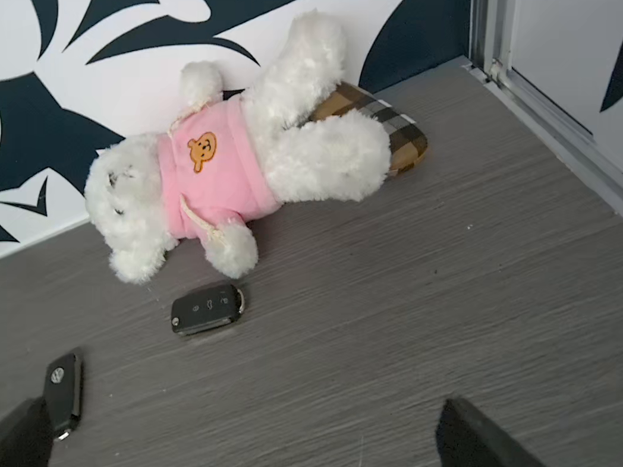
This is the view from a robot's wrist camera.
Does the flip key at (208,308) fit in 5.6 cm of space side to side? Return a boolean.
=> true
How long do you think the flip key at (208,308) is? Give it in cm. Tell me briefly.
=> Around 7.2 cm long.
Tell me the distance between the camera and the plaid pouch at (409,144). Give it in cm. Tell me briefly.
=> 38.8 cm from the camera.
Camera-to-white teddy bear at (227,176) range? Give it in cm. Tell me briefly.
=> Close to 38.1 cm.
